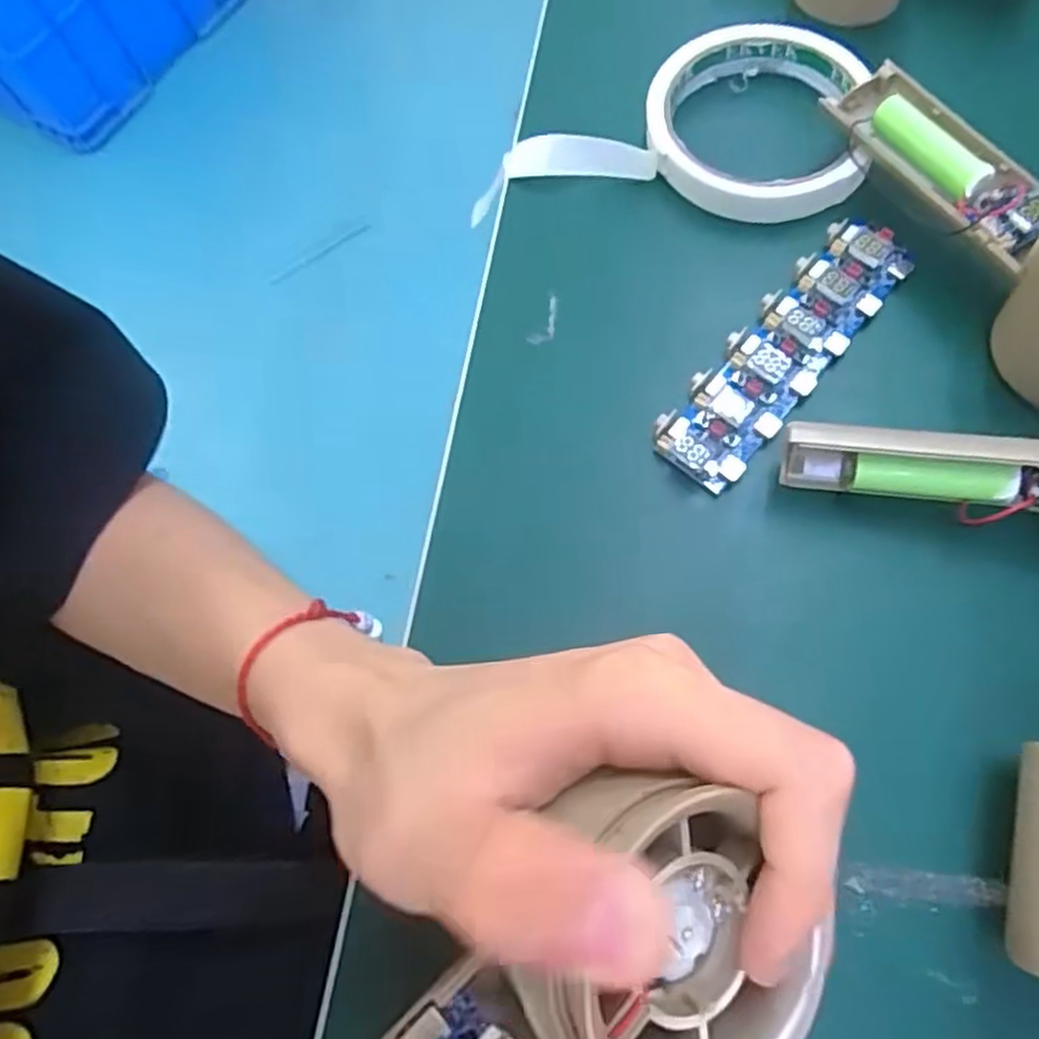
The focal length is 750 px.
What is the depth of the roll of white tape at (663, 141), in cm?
31.0
